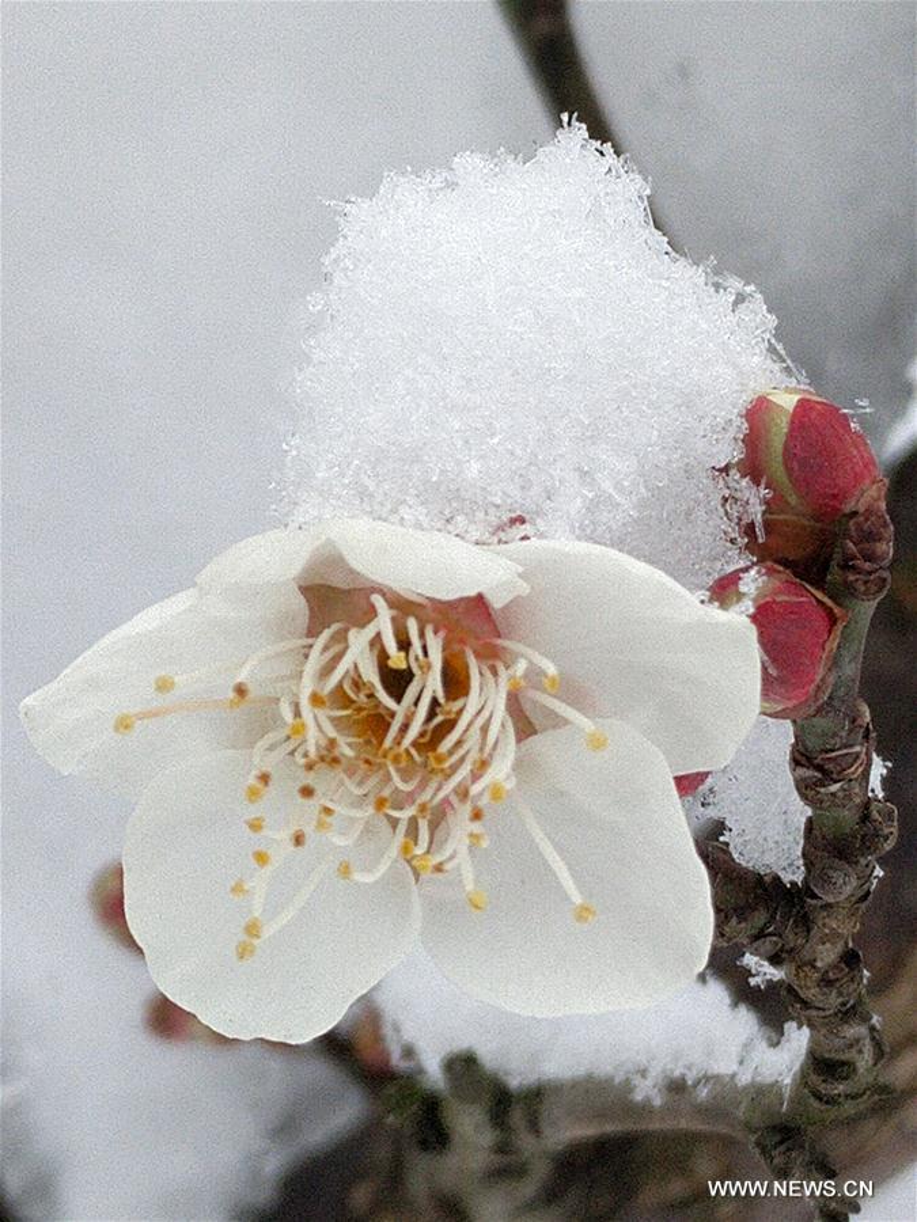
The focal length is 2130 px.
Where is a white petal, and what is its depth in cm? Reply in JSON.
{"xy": [370, 562], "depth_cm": 6.8}
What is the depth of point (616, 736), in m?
0.072
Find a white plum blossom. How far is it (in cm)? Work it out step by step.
Position in the image: (409, 769)
Edge pixels: (61, 769), (724, 763)
Size in pixels = √((724 - 61)² + (769 - 763)²) = 663 px
Real size ≈ 2.3 cm
Depth = focal length · real size / size in pixels = 2130 · 2.3 / 663 = 7.4 cm
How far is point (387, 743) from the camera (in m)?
0.075
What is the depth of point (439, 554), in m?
0.067
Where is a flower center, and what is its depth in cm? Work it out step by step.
Position in the image: (387, 742)
Edge pixels: (118, 729), (575, 709)
Size in pixels = √((575 - 118)² + (729 - 709)²) = 457 px
Real size ≈ 1.6 cm
Depth = focal length · real size / size in pixels = 2130 · 1.6 / 457 = 7.5 cm
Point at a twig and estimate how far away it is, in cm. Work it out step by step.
Position in the image: (828, 872)
Edge pixels: (822, 1214), (871, 486)
Size in pixels = √((871 - 822)² + (1214 - 486)²) = 730 px
Real size ≈ 3.0 cm
Depth = focal length · real size / size in pixels = 2130 · 3.0 / 730 = 8.8 cm
